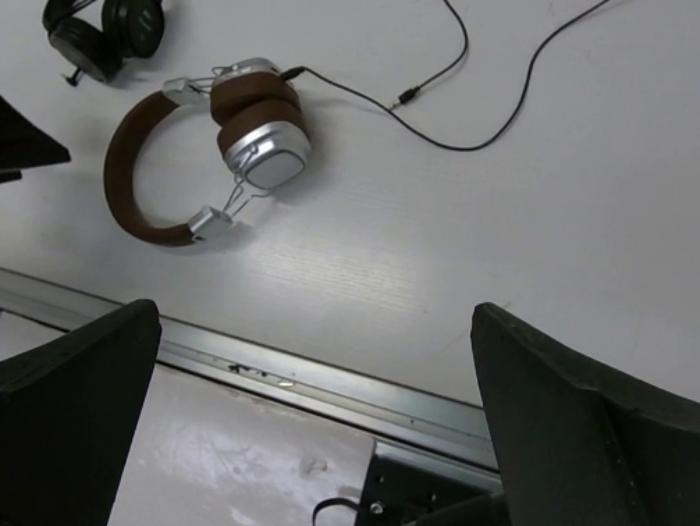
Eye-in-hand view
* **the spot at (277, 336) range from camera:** 47.3 centimeters
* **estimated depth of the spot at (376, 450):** 42.7 centimeters
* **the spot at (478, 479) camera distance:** 40.7 centimeters
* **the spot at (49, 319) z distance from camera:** 54.1 centimeters
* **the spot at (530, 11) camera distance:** 46.5 centimeters
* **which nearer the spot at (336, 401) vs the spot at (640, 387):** the spot at (640, 387)
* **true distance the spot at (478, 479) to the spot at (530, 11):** 38.4 centimeters
